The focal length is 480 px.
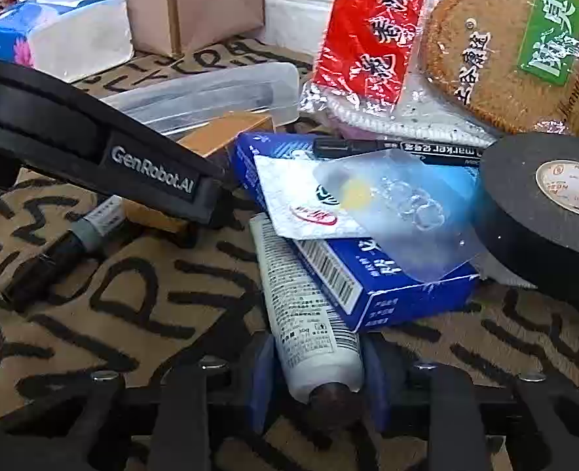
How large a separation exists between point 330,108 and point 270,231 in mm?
57

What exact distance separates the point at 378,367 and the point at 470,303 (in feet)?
0.30

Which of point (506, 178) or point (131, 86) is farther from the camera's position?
point (131, 86)

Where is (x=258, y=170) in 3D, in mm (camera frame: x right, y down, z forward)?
(-12, -25, 188)

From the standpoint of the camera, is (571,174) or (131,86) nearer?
(571,174)

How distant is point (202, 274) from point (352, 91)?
98 millimetres

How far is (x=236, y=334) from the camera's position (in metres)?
0.18

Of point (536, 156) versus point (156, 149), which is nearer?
point (156, 149)

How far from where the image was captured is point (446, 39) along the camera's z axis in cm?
17.9

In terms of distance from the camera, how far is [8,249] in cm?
21.9

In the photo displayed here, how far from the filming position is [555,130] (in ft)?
0.59

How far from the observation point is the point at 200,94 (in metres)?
0.28

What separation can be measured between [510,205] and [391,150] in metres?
0.06

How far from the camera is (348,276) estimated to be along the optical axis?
15.1 cm

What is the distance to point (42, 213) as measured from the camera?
24.0cm

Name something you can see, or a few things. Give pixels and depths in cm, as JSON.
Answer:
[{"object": "white tube", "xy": [308, 313], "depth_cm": 14.0}]

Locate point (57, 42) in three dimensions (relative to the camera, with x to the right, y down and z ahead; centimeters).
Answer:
(-19.0, -15.3, 34.3)

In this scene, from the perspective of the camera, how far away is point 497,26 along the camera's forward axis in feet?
0.56
